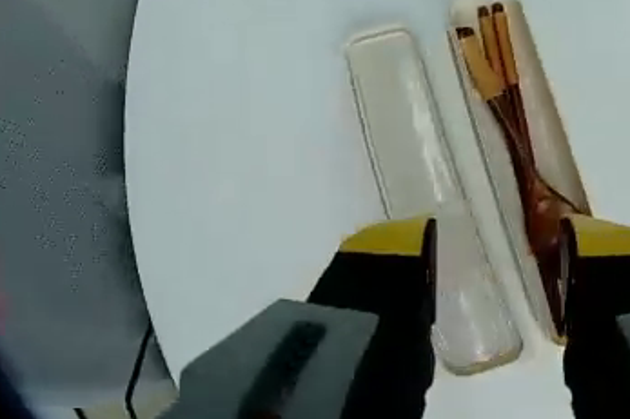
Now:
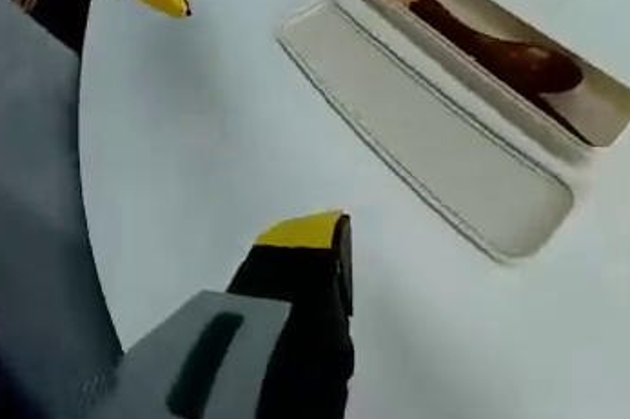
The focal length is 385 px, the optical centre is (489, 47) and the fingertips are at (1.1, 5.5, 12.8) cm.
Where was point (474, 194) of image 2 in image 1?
[451, 311]
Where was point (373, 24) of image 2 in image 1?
[446, 99]
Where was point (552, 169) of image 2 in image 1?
[519, 322]
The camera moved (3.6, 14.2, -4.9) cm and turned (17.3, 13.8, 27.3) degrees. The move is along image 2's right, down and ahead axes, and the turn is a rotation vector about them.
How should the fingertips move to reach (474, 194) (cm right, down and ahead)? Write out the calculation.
In image 1: (451, 311)
Lens distortion: too large to triangulate
Estimated depth ≈ 18.8 cm
Right of the camera ≈ -0.8 cm
Down from the camera ≈ 7.6 cm
Offset = (right, down, depth) − fingertips = (-0.8, 7.6, 18.8) − (1.1, 5.5, 12.8) = (-1.9, 2.1, 6.0) cm
Would closing now pinch that exact spot? no
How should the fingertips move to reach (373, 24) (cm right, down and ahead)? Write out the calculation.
In image 1: (446, 99)
Lens distortion: small
With the camera's turn undone = (446, 99) rotated by (-17.3, -13.8, -27.3) degrees = (405, 269)
Parallax in y = 269 − 24 = 245 px
Pixels from centre = 269 − 47 = 222 px
Depth = (focal length × move down − pixels from centre × move ahead) / parallax = (385 × 14.2 − 222 × (-4.9)) / 245 = (5467 − (-1087.8)) / 245 = 6554.8 / 245 = 26.8 cm
Right of the camera ≈ -8.4 cm
Down from the camera ≈ -1.6 cm
Offset = (right, down, depth) − fingertips = (-8.4, -1.6, 26.8) − (1.1, 5.5, 12.8) = (-9.5, -7.1, 14.0) cm
Would closing now pinch that exact spot? no
